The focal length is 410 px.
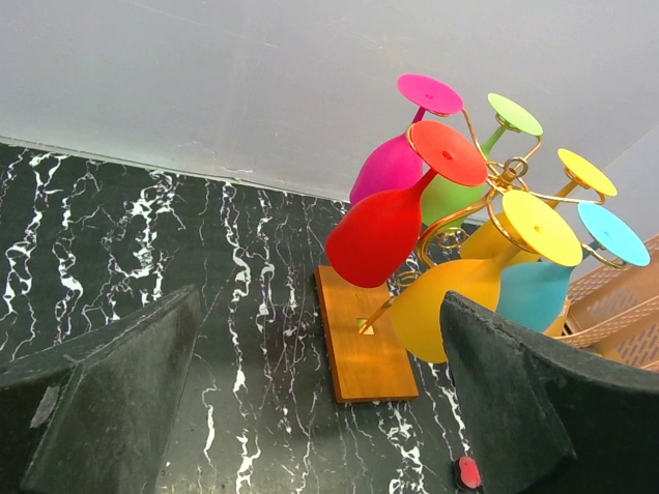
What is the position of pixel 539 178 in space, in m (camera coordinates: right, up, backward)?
(0.466, 0.152, -0.904)

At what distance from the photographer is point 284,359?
541 millimetres

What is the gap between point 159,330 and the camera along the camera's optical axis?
11.2 centimetres

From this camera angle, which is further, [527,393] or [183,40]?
[183,40]

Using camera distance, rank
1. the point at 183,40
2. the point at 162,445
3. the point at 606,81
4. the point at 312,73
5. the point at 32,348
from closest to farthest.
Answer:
the point at 162,445, the point at 32,348, the point at 183,40, the point at 312,73, the point at 606,81

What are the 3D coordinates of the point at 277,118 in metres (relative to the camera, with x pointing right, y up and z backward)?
(-0.087, 0.213, -0.672)

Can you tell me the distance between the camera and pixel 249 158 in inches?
28.41

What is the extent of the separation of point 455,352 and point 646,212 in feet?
2.995

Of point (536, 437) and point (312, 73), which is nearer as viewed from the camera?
point (536, 437)

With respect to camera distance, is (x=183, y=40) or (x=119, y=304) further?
(x=183, y=40)

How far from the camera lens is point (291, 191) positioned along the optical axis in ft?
2.493

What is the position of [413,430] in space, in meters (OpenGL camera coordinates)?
(0.115, -0.250, -0.551)

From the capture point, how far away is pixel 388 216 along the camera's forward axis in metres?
0.385

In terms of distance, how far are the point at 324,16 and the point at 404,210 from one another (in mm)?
351

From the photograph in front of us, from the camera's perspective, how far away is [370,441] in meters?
0.517

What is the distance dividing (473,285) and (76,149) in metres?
0.617

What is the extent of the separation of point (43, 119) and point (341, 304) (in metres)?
0.528

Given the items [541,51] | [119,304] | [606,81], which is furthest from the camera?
[606,81]

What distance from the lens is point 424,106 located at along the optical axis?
0.415 meters

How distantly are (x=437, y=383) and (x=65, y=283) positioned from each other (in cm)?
53.0

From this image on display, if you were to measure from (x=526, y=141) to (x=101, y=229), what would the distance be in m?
0.783

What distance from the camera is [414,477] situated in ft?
1.671

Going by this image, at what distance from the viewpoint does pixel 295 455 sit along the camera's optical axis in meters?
0.472
